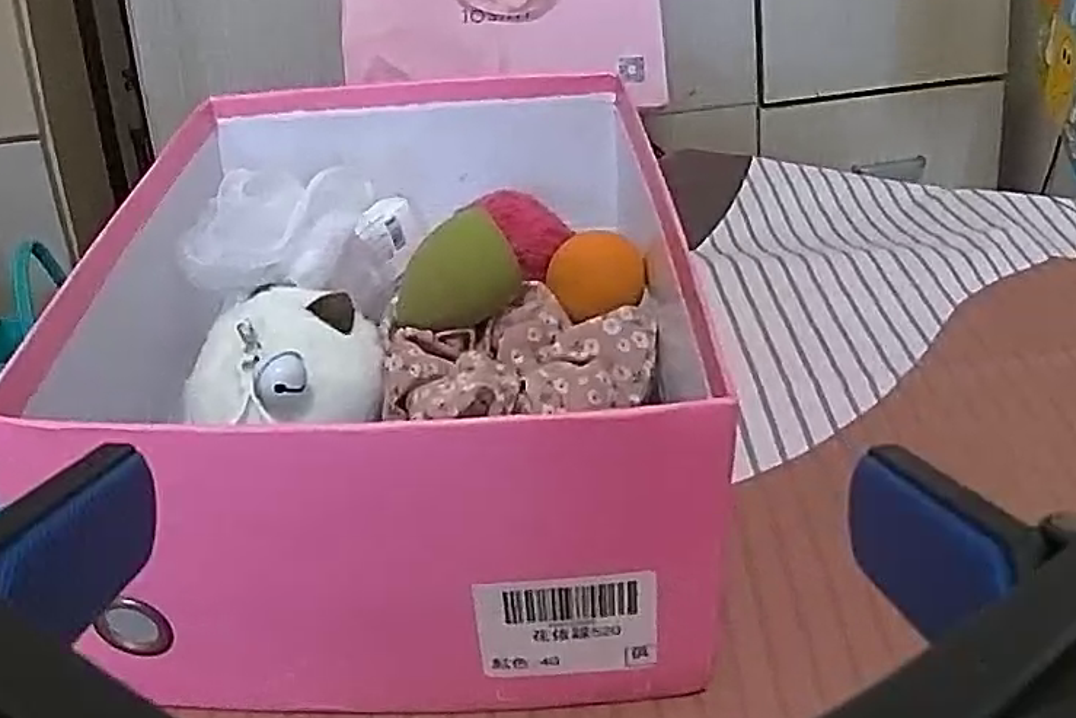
Prompt: Someone behind the camera is looking at the white plush toy @ column 289, row 357. Which way should they turn their head to see the green ball @ column 466, row 278, left or right?
Response: right

Prompt: In the camera view, does sliding the white plush toy @ column 289, row 357 toward the green ball @ column 466, row 278 mean moving it left or right?
Response: right

